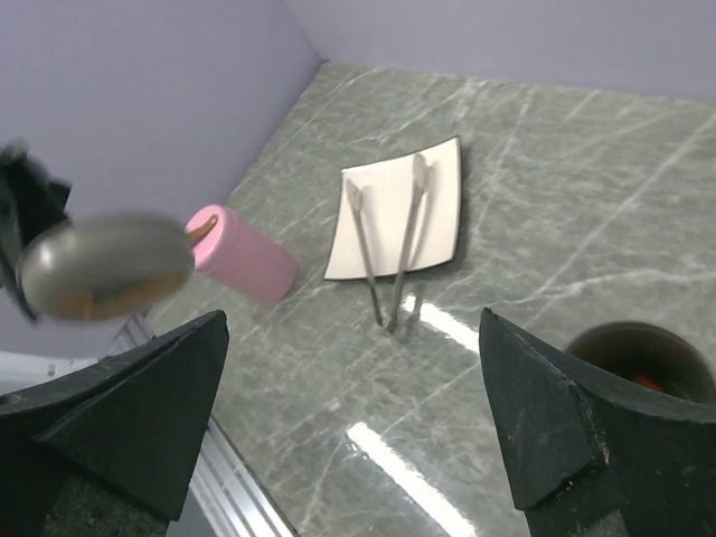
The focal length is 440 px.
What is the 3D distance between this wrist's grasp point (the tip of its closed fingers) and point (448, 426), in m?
0.408

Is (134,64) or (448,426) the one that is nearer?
(448,426)

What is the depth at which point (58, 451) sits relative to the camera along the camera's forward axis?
2.73 inches

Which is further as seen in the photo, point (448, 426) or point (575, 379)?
point (448, 426)

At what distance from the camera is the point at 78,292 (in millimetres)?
288

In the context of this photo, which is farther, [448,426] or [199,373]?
[448,426]

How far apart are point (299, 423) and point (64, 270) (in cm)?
41.7

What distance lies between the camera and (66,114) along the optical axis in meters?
0.758

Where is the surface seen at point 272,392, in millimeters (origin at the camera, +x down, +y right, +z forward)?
(191, -143, 668)

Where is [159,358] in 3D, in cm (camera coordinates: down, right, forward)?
(2.2, -4.8, 10.2)

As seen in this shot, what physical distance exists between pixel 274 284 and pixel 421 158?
1.016 feet

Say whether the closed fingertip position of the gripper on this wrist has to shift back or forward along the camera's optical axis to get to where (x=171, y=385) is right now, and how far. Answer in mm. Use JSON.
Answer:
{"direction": "back", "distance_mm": 41}

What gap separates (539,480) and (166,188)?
0.959 metres

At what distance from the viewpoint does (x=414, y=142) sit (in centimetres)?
73.8

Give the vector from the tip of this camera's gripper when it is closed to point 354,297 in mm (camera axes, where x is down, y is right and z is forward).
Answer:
(28, -13, 515)

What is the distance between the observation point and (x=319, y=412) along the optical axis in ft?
1.996

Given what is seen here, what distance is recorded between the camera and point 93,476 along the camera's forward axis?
0.256 ft

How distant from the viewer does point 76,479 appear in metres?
0.074

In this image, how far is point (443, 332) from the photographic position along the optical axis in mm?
561

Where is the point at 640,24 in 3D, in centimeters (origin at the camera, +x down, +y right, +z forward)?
(-26.9, 30.5, 48.4)

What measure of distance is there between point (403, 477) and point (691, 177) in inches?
18.48

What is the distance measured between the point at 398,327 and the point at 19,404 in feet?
1.776

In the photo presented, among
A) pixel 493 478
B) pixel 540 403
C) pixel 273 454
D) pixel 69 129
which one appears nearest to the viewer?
pixel 540 403

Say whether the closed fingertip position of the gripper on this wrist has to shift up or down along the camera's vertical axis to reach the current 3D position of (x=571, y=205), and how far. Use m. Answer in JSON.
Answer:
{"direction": "up", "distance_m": 0.094}

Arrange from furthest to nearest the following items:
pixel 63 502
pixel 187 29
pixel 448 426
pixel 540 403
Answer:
1. pixel 187 29
2. pixel 448 426
3. pixel 540 403
4. pixel 63 502

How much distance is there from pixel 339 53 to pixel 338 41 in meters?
0.038

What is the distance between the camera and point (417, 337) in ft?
1.898
